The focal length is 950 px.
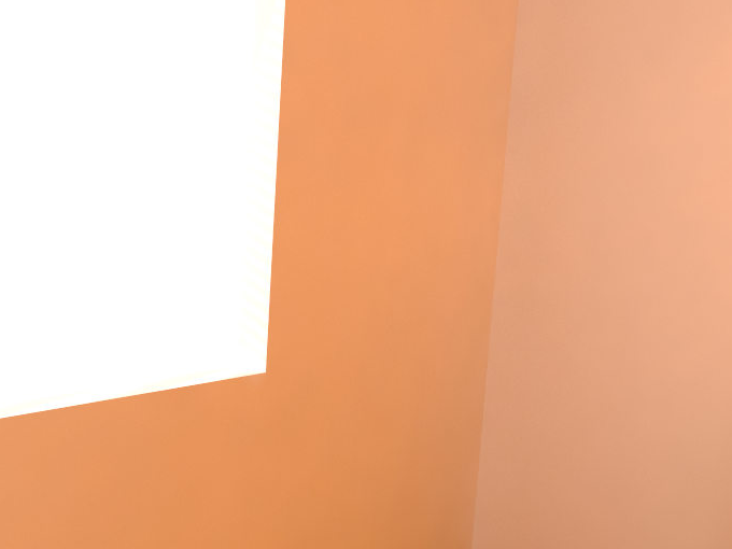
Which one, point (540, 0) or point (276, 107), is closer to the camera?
point (276, 107)

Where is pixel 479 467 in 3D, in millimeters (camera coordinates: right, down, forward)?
(411, 699, 3413)

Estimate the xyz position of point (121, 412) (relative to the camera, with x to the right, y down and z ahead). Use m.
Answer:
(-0.54, 0.30, 2.11)

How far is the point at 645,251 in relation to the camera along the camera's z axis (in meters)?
3.01

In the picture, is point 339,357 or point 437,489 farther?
point 437,489

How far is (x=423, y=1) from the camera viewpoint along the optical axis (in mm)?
2826

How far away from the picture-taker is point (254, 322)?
97.7 inches

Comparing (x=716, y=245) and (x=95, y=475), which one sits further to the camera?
(x=716, y=245)

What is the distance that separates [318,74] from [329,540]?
4.33 ft

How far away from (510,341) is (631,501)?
0.67 metres

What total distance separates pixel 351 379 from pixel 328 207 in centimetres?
51

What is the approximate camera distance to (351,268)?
8.85 feet

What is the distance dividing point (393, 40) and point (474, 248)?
0.80 metres

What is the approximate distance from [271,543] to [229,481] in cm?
27

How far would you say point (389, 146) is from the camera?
9.10 ft

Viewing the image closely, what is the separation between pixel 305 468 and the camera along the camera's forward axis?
264cm

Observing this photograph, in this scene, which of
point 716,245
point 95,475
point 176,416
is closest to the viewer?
point 95,475

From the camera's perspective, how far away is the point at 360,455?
9.30 feet

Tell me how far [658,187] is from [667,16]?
523 mm

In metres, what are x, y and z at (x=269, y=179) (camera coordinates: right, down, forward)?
(-0.24, -0.24, 2.43)

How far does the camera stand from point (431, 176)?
2960mm

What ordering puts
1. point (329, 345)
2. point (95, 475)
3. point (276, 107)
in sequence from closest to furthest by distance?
point (95, 475), point (276, 107), point (329, 345)

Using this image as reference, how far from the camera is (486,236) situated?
3.27 metres
